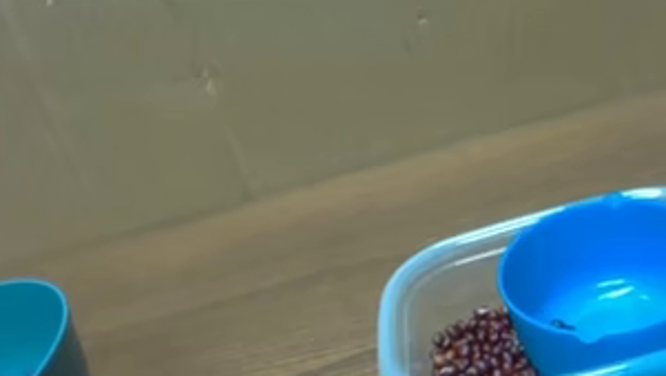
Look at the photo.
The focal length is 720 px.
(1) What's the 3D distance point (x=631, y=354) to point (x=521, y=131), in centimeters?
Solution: About 37.3 centimeters
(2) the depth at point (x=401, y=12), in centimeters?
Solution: About 58.2 centimeters
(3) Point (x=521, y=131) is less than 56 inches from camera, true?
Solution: Yes
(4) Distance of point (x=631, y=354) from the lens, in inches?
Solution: About 9.8 inches
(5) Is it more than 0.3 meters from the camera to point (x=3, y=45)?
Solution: Yes
